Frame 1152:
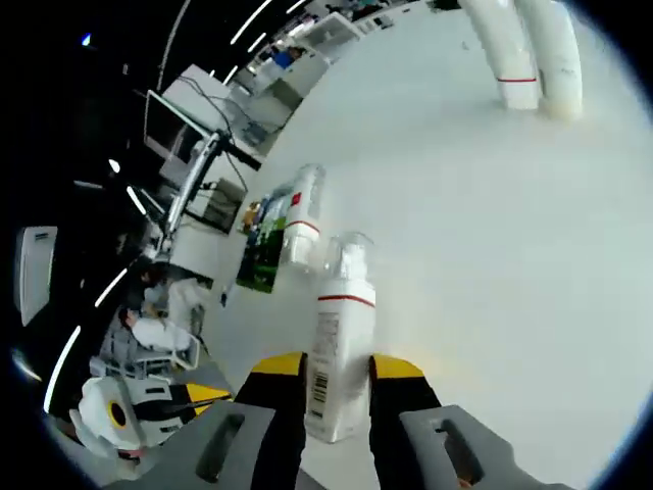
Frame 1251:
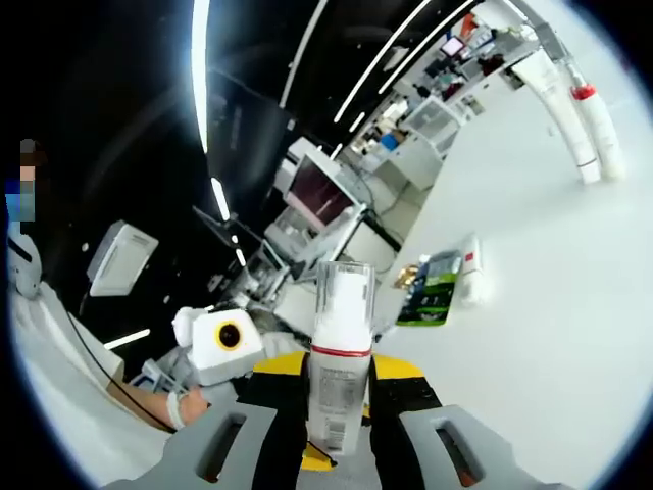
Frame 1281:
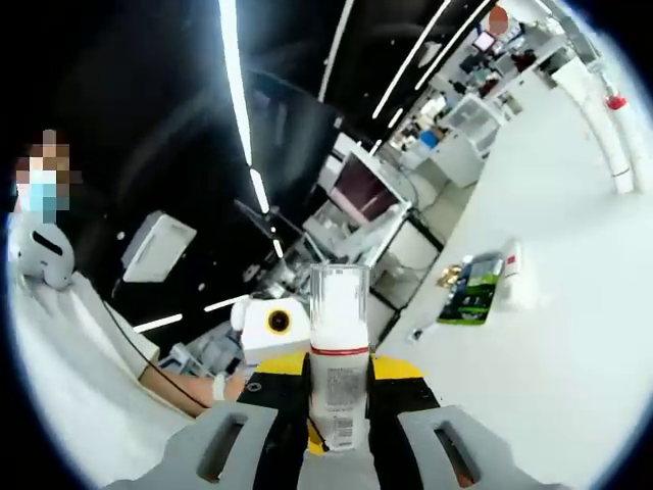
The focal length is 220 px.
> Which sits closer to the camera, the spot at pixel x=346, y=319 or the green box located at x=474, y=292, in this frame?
Pretty sure it's the spot at pixel x=346, y=319.
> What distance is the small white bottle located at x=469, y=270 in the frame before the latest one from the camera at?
The depth is 25.2 centimetres.
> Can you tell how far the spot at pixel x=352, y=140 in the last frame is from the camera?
The spot at pixel x=352, y=140 in the last frame sits about 463.0 centimetres away.
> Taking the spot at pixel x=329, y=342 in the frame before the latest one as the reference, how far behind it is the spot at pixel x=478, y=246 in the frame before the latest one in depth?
The spot at pixel x=478, y=246 in the frame before the latest one is 18.1 centimetres farther back.
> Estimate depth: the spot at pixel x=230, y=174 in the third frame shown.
258.0 centimetres from the camera.
